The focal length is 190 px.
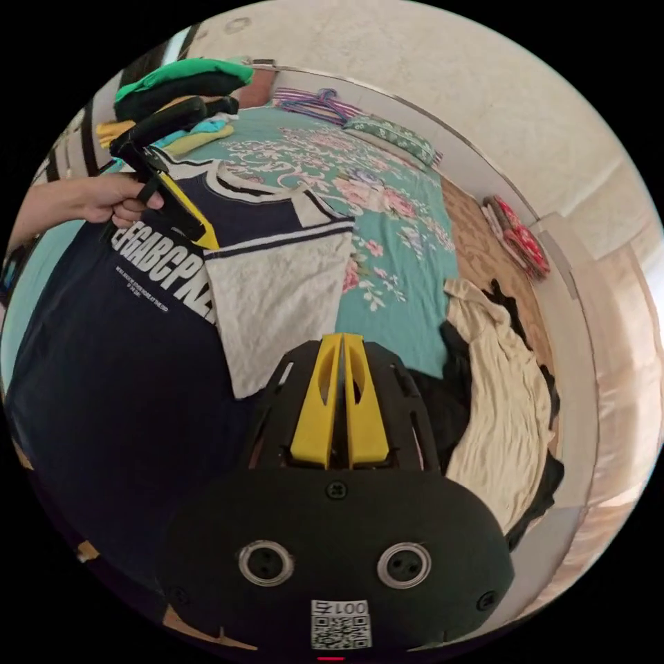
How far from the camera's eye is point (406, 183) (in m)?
0.558

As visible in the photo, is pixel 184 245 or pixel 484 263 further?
pixel 484 263

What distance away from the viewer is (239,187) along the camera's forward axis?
276 millimetres

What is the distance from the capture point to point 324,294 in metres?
0.245

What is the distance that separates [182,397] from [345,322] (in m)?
0.214

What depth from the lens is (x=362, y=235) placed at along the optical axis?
33.4cm

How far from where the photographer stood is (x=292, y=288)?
237mm

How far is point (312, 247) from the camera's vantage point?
267 mm

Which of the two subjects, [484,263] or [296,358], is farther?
[484,263]

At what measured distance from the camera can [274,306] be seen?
221 millimetres

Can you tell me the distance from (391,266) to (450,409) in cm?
25.6

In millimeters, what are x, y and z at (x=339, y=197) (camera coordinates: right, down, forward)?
(13, -314, 365)

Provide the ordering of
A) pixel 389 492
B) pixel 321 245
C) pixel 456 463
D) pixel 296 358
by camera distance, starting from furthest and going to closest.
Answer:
pixel 321 245, pixel 456 463, pixel 296 358, pixel 389 492

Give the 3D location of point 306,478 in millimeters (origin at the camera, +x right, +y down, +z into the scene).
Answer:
(-8, 40, 47)

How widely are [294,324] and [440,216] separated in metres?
0.656

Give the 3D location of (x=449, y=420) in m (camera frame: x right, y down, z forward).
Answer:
(0.139, 0.099, 0.197)

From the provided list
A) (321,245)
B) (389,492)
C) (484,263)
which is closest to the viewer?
(389,492)

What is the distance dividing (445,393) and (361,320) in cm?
14.9

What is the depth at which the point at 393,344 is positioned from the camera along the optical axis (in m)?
0.275

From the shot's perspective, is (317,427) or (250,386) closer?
(317,427)

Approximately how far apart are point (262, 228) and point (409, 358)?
298mm

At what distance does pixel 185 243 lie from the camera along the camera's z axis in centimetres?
20.7

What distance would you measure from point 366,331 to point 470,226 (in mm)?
883
